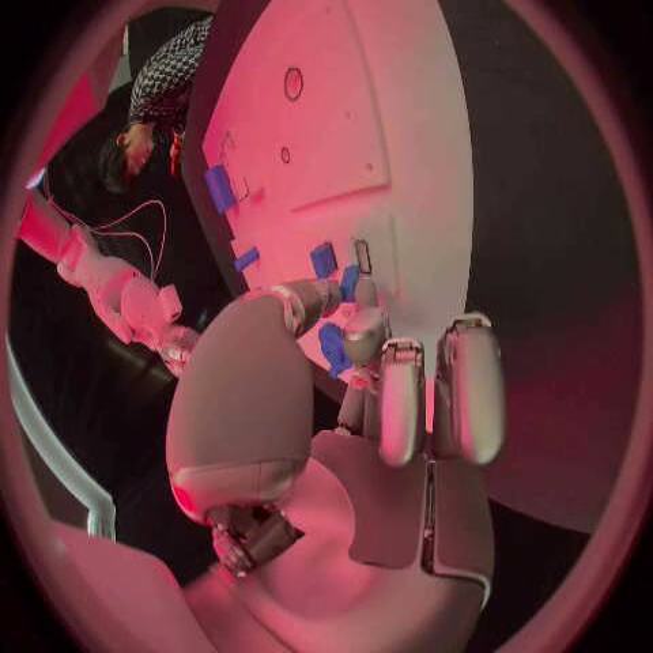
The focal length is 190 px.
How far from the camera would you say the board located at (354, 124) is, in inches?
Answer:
3.5 inches.
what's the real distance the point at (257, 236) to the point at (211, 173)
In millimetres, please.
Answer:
114 millimetres.
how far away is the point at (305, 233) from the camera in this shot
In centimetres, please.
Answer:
17.8 centimetres.
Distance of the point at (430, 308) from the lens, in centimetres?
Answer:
12.8 centimetres.
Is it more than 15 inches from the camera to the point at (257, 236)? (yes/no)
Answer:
No.
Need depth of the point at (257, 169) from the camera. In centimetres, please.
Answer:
17.4 centimetres.
